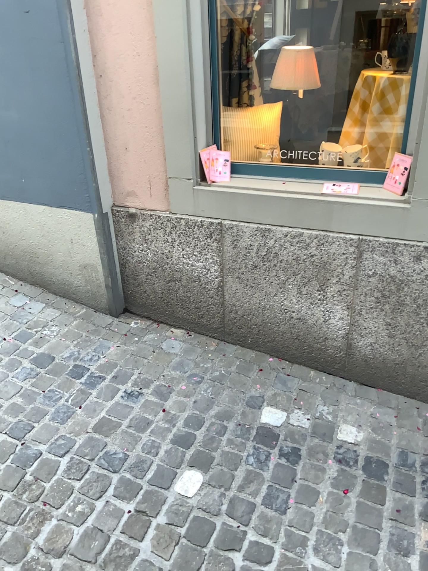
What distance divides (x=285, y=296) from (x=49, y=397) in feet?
3.79

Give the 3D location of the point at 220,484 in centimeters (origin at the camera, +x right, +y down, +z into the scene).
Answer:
(3, 75, 174)

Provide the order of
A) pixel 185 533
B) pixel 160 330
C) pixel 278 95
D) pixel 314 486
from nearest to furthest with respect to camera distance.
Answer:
pixel 185 533, pixel 314 486, pixel 278 95, pixel 160 330

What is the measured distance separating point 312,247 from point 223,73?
950 millimetres

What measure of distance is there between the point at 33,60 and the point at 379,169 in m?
1.61

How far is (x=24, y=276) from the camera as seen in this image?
2.84 metres

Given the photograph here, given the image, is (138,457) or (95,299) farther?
(95,299)

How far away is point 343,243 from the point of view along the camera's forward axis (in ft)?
6.55

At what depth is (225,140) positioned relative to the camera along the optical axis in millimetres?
2268

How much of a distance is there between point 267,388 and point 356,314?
1.73 ft

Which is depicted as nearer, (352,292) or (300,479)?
(300,479)

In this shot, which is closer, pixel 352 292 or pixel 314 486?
pixel 314 486

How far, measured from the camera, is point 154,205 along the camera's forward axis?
2328mm

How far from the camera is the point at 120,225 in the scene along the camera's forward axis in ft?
8.04

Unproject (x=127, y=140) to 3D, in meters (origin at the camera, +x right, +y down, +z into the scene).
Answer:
(-0.41, -0.65, 2.23)

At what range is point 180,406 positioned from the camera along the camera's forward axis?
6.82 ft

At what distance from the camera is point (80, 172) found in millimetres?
2307

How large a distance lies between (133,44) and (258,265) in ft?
3.60

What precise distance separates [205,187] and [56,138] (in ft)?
2.54

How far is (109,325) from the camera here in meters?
2.56

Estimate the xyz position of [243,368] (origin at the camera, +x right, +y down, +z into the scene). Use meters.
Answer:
(0.15, 0.43, 2.31)

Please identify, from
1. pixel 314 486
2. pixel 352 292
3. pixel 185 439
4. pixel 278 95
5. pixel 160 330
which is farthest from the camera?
pixel 160 330

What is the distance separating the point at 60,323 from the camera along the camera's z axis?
2.53m
